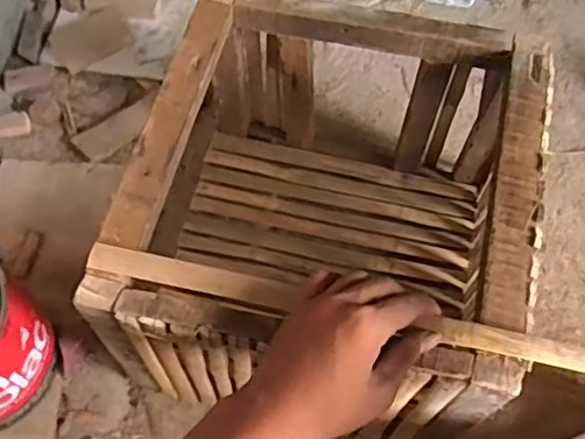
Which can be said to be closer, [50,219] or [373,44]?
[373,44]

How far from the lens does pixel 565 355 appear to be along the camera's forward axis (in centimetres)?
44.9

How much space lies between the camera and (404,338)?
0.440 metres

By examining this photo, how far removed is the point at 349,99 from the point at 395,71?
0.077 metres

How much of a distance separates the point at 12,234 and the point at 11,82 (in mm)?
217

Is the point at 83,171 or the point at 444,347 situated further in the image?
the point at 83,171

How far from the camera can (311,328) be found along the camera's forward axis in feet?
1.375

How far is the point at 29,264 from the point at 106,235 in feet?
1.069

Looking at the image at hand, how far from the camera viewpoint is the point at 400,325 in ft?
1.386

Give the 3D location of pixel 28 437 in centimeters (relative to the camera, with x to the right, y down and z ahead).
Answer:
(-26.6, 21.9, 69.2)

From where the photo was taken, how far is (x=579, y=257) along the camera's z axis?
775mm

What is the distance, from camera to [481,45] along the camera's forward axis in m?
0.590

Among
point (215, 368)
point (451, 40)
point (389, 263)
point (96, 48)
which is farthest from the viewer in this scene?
point (96, 48)

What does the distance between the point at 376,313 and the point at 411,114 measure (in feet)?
1.105

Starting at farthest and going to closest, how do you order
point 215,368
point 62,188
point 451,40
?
point 62,188 → point 451,40 → point 215,368

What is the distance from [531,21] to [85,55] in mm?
621

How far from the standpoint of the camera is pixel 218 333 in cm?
46.4

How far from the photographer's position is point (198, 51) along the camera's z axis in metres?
0.574

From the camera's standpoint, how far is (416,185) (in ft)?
2.552

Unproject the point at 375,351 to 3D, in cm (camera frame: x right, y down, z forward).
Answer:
(5.0, 7.9, 40.9)

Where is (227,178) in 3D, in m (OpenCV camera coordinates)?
(-0.075, -0.048, 0.786)

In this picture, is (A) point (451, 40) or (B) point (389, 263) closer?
(A) point (451, 40)

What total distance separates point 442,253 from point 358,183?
0.410 ft
